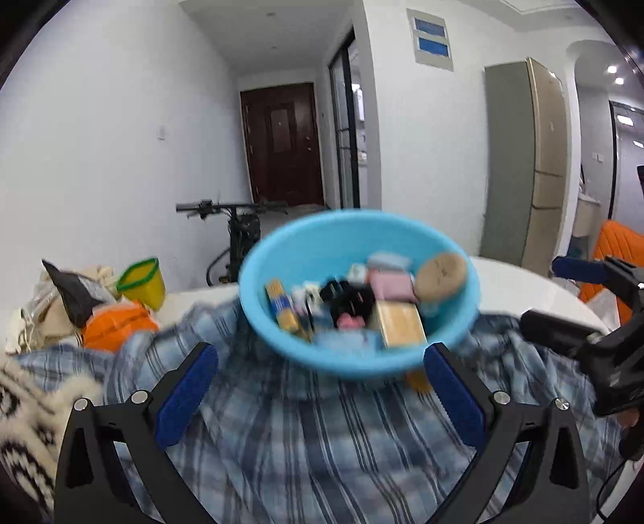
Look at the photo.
Find out if the yellow bucket near [144, 282] is farther than 74 centimeters from the camera
Reply YES or NO.
NO
Camera distance of the tan box near [403, 327]? A rough figure will do. Answer in a sentence.
Relative to the camera, the tan box near [403, 327] sits at a depth of 27 centimeters.
Camera-to-pink packet near [392, 284] range? A rough figure will do. Answer in a sentence.
The z-distance from the camera to the pink packet near [392, 284] is 32 centimeters.
How far away from the viewer does the bicycle near [237, 226] sit? A rough figure will do. Answer in a sentence.
The bicycle near [237, 226] appears at a camera distance of 99 centimeters.
So how far away from us is the light blue bowl near [314, 242] in this picture? A rough figure will do. Answer in a sentence.
The distance from the camera to the light blue bowl near [314, 242] is 41 centimeters.
In the actual world, the spot at pixel [457, 393] is how far from the yellow bucket near [144, 282]? A rough figure will do. Answer in a sentence.
A straight line from the spot at pixel [457, 393] to the yellow bucket near [144, 282] would be 55 centimeters long.
Measure the straight-line distance from the tan box near [403, 327] to the pink packet near [392, 284]. A rough figure will do. Answer in a sentence.
The distance from the tan box near [403, 327] to the pink packet near [392, 284] is 7 centimeters.
Estimate the camera's range to the dark brown door near [284, 145]. A rough figure will do. Answer in a sentence.
The dark brown door near [284, 145] sits 375 centimeters from the camera.
